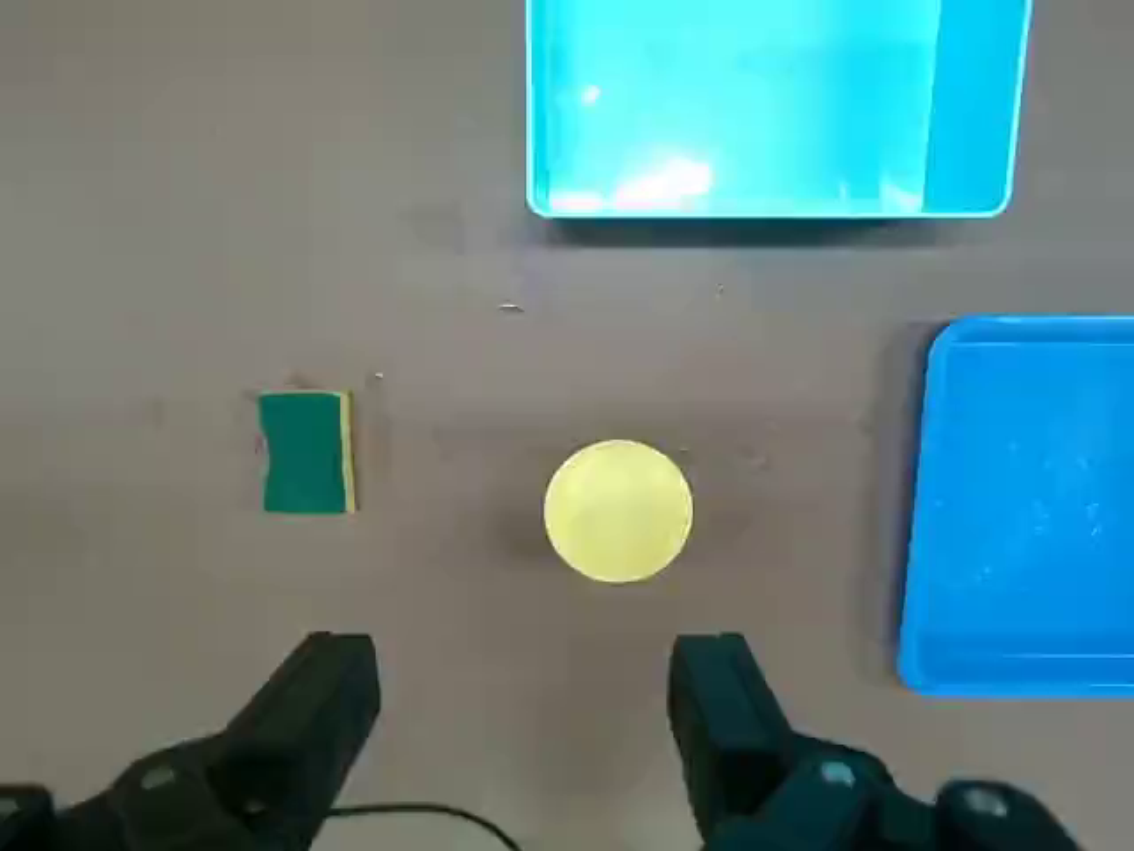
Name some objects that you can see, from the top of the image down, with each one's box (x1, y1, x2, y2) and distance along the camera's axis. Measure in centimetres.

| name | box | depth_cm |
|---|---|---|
| blue plastic tray | [526, 0, 1031, 218] | 52.7 |
| blue plastic tray | [898, 317, 1134, 697] | 60.2 |
| green sponge | [259, 390, 356, 514] | 58.3 |
| yellow round disc | [544, 440, 693, 583] | 55.1 |

